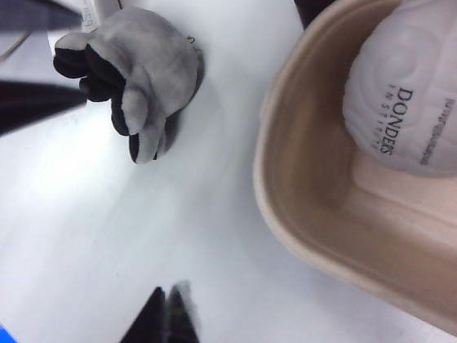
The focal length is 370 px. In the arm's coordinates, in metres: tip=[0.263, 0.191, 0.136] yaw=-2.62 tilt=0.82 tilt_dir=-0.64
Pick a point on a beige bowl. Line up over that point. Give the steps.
Beige bowl: at (370, 224)
Spot straight below the gripper: (268, 254)
Offset right in the picture ≈ 0.050 m
Offset up in the picture ≈ 0.017 m
Picture right, in the arm's axes = (cos(yaw), sin(yaw)) = (cos(-2.62), sin(-2.62)) = (-0.867, -0.498)
Picture up, in the arm's axes = (-sin(yaw), cos(yaw)) = (0.498, -0.867)
Move = offset right × picture right + offset up × picture up = 0.050 × (-0.867, -0.498) + 0.017 × (0.498, -0.867) = (-0.035, -0.040) m
Goal = tip + move = (0.263, 0.191) + (-0.035, -0.040) = (0.228, 0.151) m
Length of the move = √((-0.035)² + (-0.040)²) = 0.053 m
Lined up before the move (within 0.02 m)? 0.053 ≥ 0.02, so no
